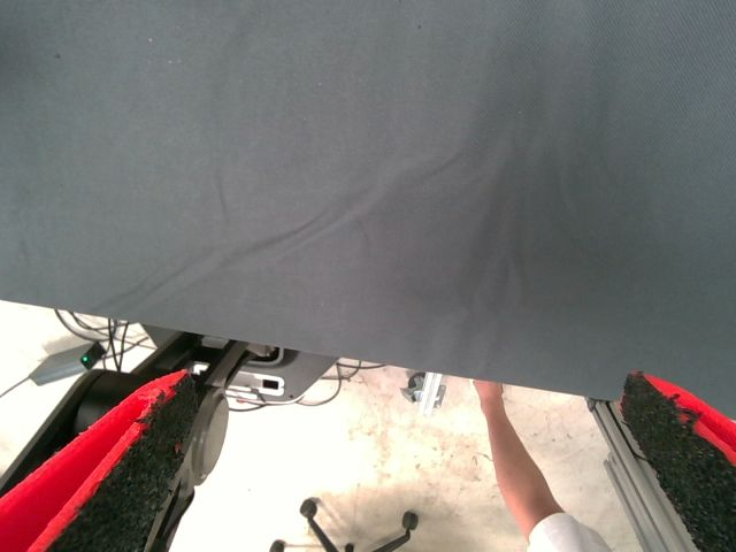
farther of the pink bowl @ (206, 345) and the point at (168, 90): Not found
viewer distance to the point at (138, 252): 25.4 centimetres
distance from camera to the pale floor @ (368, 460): 171.4 centimetres
